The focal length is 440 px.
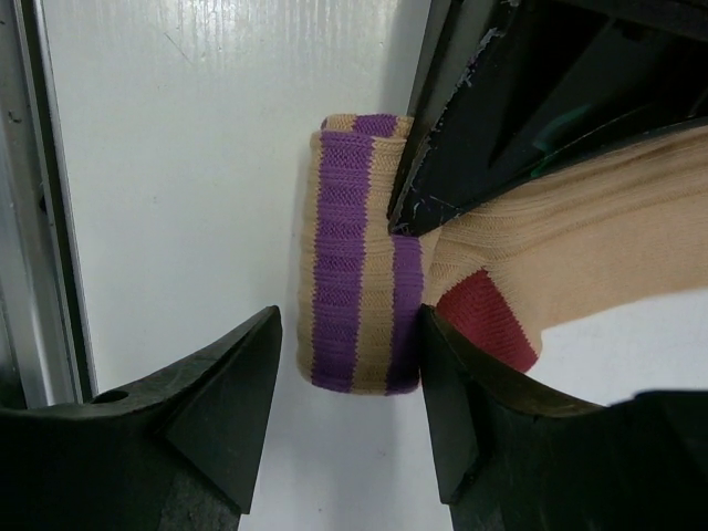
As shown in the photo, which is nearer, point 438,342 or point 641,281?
point 438,342

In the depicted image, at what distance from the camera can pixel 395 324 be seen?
0.141 metres

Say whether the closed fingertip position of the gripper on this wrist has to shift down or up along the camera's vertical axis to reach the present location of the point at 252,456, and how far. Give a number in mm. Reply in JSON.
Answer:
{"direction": "down", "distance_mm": 34}

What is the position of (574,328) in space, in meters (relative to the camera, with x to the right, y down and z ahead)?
(0.092, 0.028, 0.188)

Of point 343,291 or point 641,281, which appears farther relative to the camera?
point 641,281

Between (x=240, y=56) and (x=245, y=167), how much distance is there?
0.118 ft

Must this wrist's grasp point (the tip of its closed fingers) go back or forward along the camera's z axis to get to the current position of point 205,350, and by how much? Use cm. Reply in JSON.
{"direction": "back", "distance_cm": 4.4}

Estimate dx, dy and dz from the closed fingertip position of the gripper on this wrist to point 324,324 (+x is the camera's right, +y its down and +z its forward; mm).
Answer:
(-7, 1, -9)

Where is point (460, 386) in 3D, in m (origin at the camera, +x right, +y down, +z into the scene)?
(0.019, 0.024, 0.086)

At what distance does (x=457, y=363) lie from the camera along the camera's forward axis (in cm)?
9.5

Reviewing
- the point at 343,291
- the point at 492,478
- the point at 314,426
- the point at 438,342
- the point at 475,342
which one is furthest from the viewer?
the point at 314,426

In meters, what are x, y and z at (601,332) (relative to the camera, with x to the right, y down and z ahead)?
(0.105, 0.030, 0.190)

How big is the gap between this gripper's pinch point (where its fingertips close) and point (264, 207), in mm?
50

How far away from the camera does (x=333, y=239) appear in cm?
13.5

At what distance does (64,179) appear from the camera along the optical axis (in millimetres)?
149

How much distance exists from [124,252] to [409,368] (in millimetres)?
111

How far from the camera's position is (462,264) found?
6.34 inches

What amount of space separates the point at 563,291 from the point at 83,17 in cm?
19.3

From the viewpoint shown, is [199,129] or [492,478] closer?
[492,478]

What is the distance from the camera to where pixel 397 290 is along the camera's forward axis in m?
0.140

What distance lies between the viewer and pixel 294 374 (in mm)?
181

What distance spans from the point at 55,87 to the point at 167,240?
0.059 m

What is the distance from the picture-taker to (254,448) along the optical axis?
0.393 feet

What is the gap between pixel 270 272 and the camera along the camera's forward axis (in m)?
0.166

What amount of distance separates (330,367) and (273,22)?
11.4 cm

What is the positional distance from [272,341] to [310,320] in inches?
0.55

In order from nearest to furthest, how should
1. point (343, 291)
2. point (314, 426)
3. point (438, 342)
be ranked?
1. point (438, 342)
2. point (343, 291)
3. point (314, 426)
